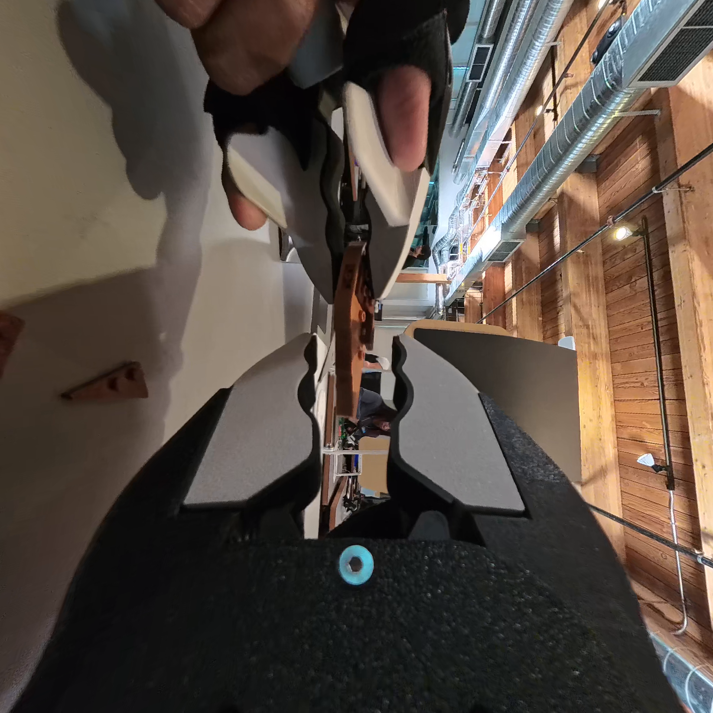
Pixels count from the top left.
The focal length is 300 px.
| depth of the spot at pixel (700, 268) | 2.05 m. |
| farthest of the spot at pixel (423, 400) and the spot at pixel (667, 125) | The spot at pixel (667, 125). |
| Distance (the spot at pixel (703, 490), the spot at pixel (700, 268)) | 1.48 m. |
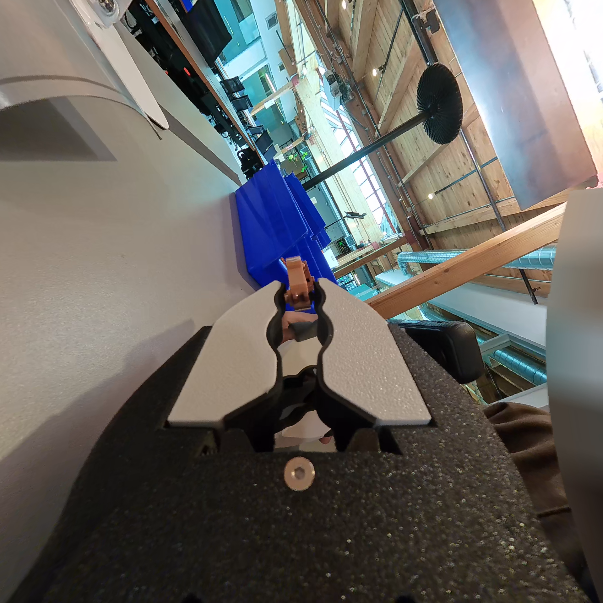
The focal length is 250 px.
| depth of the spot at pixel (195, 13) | 2.18 m. |
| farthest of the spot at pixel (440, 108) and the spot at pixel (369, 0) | The spot at pixel (369, 0). |
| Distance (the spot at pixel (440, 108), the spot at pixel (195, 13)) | 2.32 m. |
